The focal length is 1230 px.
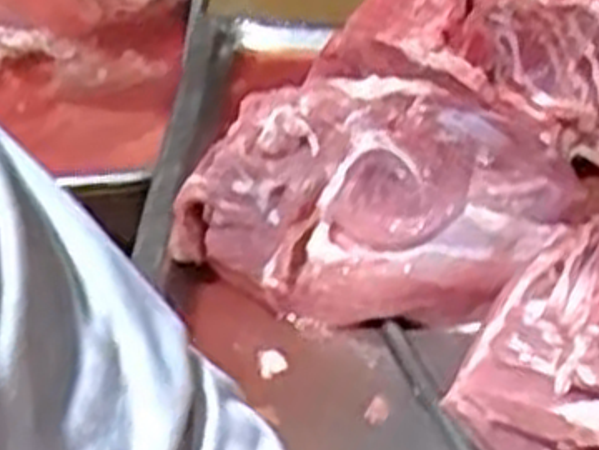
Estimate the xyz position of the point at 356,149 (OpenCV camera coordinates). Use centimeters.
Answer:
(4.0, -5.2, 84.3)

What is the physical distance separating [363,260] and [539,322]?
0.14 meters

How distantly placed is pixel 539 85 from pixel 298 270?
0.886 feet

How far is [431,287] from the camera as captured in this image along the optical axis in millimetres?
795

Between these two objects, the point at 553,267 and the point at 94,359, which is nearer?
the point at 94,359

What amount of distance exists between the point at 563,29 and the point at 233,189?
1.015 ft

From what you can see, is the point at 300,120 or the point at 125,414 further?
the point at 300,120

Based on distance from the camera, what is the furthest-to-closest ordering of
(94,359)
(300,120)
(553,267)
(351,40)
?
(351,40), (300,120), (553,267), (94,359)

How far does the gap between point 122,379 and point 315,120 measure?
56.7cm

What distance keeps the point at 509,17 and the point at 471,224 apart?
227mm

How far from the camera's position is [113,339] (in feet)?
1.05

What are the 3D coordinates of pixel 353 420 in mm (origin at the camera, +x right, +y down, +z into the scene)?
(34, 124, 776)

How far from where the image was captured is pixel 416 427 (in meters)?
0.77

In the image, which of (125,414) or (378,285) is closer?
(125,414)

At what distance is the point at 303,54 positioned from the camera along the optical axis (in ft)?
3.52

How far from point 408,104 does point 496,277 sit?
0.16m

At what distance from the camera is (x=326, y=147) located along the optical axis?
2.792 feet

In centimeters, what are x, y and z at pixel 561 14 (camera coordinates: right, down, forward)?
(20.8, -16.8, 96.3)

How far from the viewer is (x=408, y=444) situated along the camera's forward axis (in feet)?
2.48

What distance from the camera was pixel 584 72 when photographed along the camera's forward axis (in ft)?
3.10

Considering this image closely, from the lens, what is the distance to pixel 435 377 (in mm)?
781

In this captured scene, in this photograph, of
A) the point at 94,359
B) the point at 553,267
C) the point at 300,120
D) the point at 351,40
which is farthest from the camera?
the point at 351,40

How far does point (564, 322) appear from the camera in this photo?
0.76m
